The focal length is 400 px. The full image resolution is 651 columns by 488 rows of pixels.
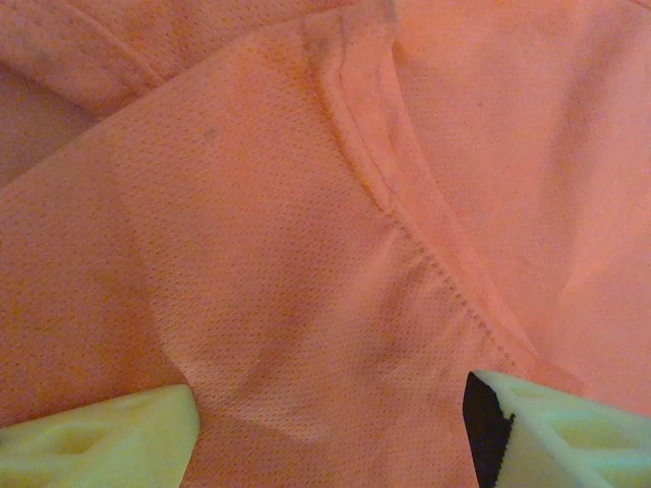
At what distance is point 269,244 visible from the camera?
0.322 ft

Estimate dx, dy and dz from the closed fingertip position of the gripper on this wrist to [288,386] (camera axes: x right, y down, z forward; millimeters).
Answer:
(-9, 1, 7)

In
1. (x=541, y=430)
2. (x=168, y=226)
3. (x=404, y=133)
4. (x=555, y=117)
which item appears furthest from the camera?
(x=555, y=117)

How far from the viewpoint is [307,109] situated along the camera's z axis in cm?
9.9

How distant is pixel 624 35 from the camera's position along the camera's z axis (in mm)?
143

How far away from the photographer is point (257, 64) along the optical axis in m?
0.094

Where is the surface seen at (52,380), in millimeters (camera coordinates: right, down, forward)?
(-55, 28, 82)

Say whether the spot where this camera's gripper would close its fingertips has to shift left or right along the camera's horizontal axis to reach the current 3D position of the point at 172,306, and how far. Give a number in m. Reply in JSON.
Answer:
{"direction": "left", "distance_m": 0.034}

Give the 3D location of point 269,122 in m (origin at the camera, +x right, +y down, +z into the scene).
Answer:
(-0.012, -0.029, 0.096)

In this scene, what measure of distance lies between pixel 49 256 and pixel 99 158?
0.023 m

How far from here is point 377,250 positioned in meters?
0.109

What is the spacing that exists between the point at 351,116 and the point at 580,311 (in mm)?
114

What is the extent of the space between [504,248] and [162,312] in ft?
0.341

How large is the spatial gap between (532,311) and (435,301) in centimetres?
4.5

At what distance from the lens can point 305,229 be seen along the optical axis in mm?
101

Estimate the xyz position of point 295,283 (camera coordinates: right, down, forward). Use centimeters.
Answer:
(-0.6, 1.0, 10.1)

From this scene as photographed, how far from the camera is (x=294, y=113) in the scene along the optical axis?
0.323ft

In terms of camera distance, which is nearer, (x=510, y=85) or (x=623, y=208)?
(x=510, y=85)

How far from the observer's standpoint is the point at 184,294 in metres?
0.089

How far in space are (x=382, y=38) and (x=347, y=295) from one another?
0.226 feet

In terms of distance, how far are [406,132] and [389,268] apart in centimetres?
3.8

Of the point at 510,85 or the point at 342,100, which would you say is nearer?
the point at 342,100

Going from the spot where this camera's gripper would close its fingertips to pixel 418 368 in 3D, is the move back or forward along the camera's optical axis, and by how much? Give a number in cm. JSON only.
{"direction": "forward", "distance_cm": 2.3}

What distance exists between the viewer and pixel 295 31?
0.096 metres

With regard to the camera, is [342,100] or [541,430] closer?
[541,430]

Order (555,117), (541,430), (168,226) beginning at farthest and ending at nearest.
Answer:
1. (555,117)
2. (168,226)
3. (541,430)

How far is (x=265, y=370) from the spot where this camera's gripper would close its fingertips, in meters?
0.016
